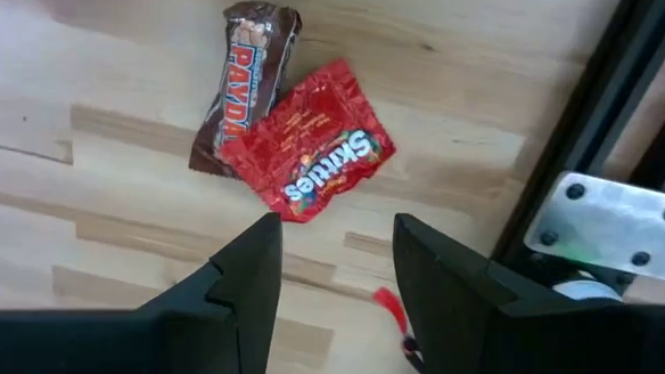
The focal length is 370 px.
For the fingers to point straight at the dark brown bar near (247,82), how much horizontal and vertical travel is needed?
A: 4cm to the left; 3cm down
B: 4cm to the right; 3cm up
C: 4cm to the left; 3cm up
D: 4cm to the right; 3cm down
C
how far do I still have to push forward to be even with the dark brown bar near (247,82)
A: 9cm
B: 19cm
C: 5cm
A
Question for the scene: gripper goes 20cm ahead in its facing direction — is the red crinkly packet near (319,163) still beyond it?
A: No
B: Yes
A
